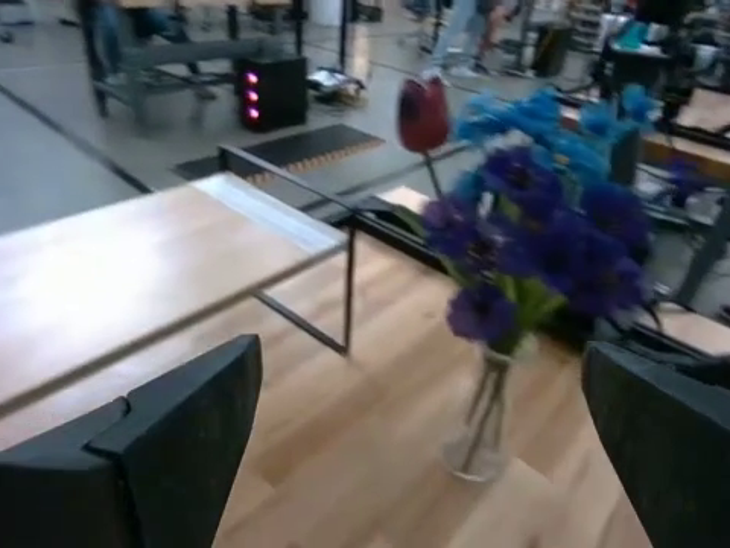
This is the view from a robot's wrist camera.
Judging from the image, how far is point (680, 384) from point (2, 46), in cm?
My estimate is 608.0 centimeters.

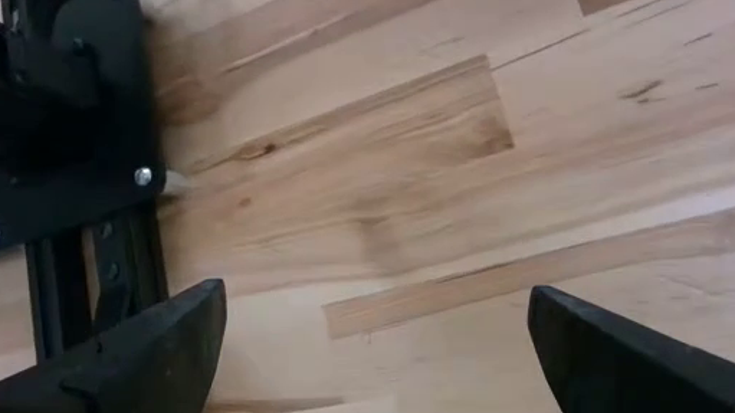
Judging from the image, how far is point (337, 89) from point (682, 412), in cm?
My estimate is 18.7 centimeters.

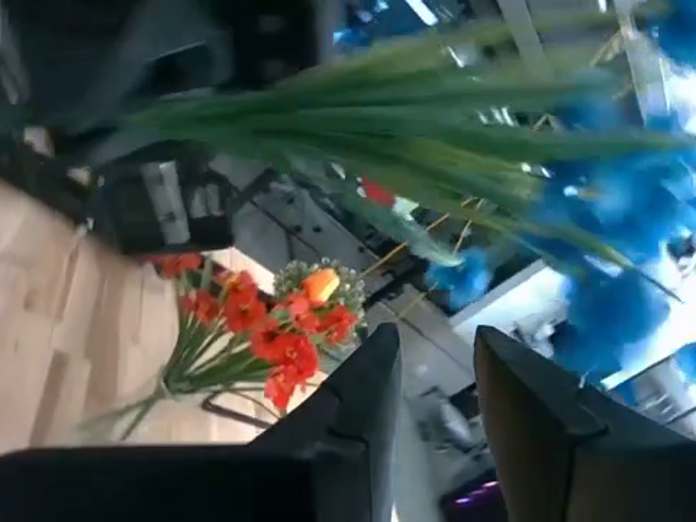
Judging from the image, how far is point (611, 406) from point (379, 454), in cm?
My estimate is 3.4 centimeters.

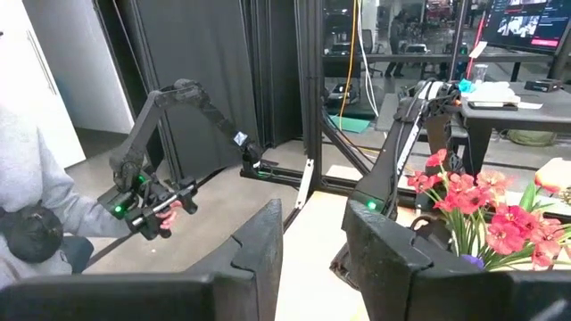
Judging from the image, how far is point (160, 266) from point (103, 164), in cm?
My estimate is 190.4 centimeters.

